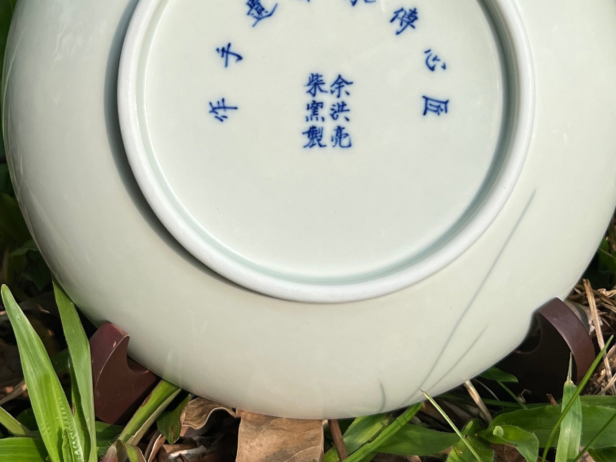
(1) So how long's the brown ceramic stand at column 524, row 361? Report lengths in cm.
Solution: 15.8 cm
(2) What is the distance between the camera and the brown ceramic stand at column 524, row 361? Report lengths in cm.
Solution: 41.6 cm
